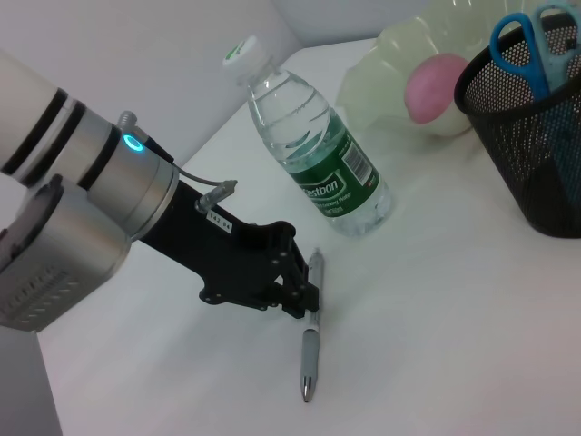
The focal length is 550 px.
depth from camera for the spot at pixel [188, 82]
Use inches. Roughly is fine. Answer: roughly 34 inches
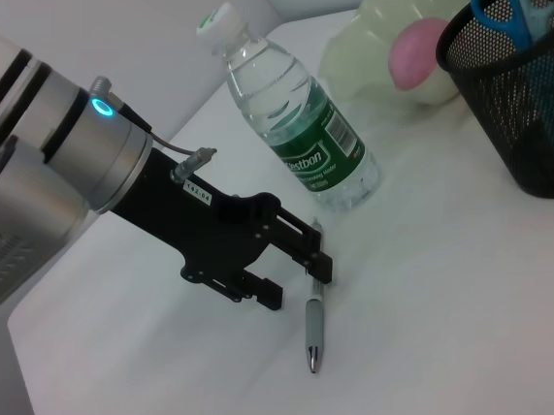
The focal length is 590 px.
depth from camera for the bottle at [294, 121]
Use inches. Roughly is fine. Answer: roughly 17 inches
